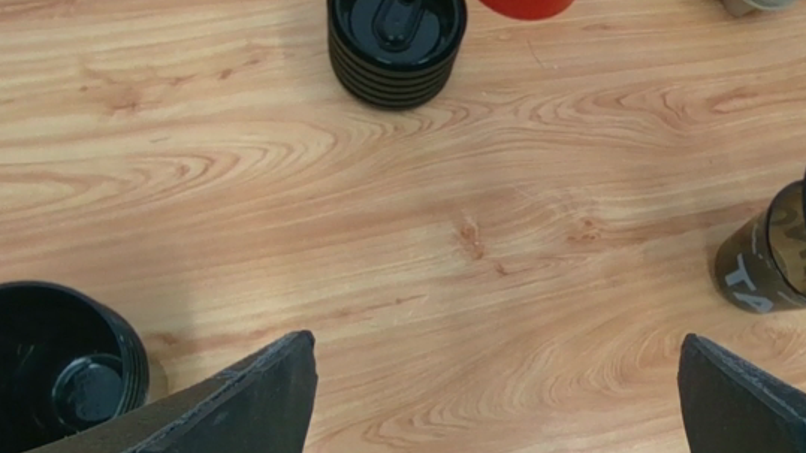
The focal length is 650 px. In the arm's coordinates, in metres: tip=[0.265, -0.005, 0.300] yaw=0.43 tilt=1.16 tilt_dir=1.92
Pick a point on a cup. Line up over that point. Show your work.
Cup: at (788, 259)
Where the gripper would land: (413, 415)
Gap right in the image ≈ 0.217 m
Gap up in the image ≈ 0.093 m
Image right, in the arm's axes = (cos(yaw), sin(yaw)) = (cos(0.43), sin(0.43)) = (0.909, 0.417)
Image up, in the arm's axes = (-sin(yaw), cos(yaw)) = (-0.417, 0.909)
Move = gap right × image right + gap up × image up = 0.217 × (0.909, 0.417) + 0.093 × (-0.417, 0.909) = (0.158, 0.175) m
New position = tip + move = (0.265, -0.005) + (0.158, 0.175) = (0.423, 0.170) m
Length of the move = √(0.158² + 0.175²) = 0.236 m
Lined up before the move (within 0.02 m)? 0.236 ≥ 0.02, so no
